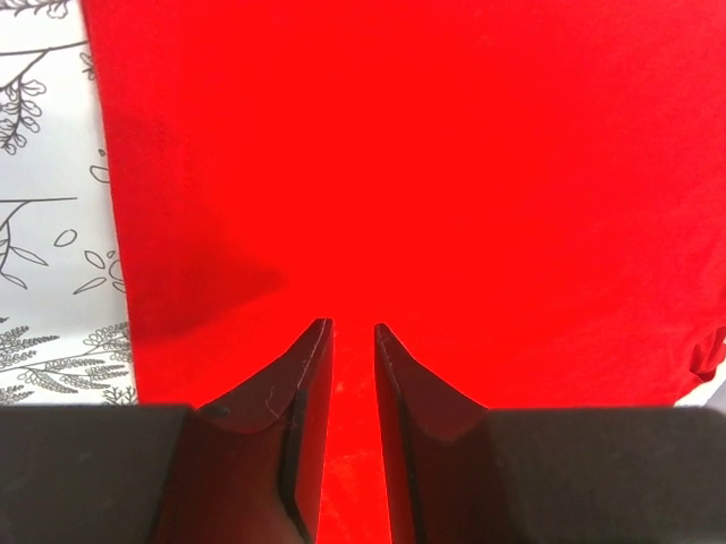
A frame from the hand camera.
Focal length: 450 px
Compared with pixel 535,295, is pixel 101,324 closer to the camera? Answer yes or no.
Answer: Yes
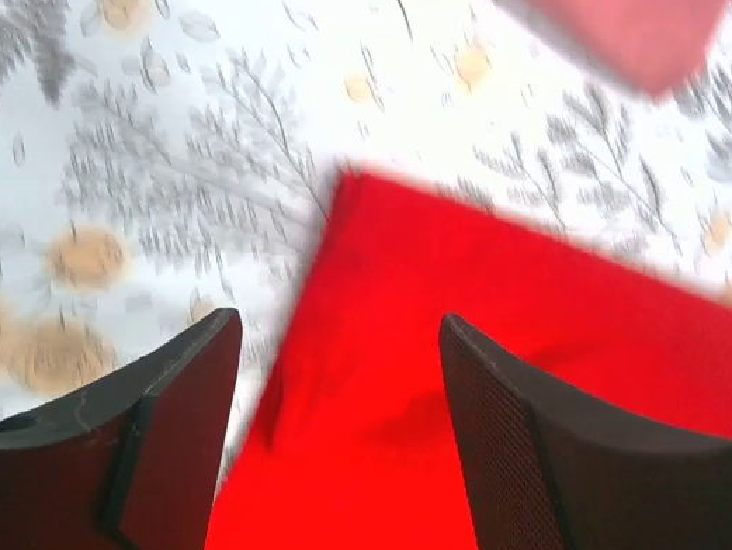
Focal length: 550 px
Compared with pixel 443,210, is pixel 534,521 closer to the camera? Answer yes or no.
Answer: Yes
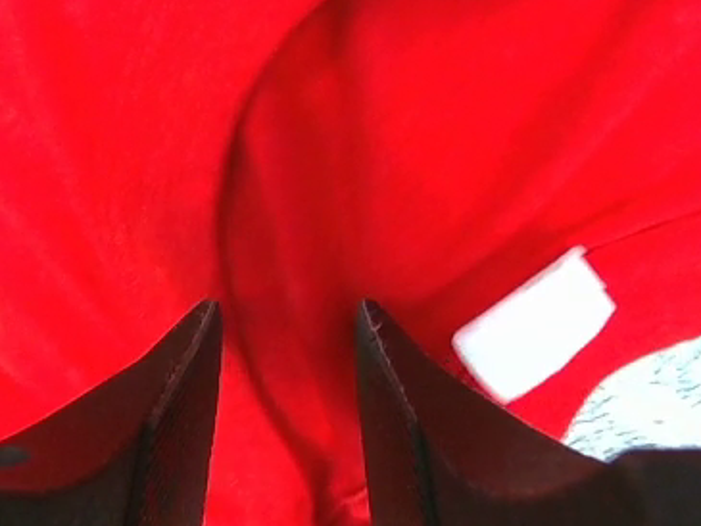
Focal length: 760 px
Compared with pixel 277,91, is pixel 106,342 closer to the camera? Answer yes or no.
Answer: No
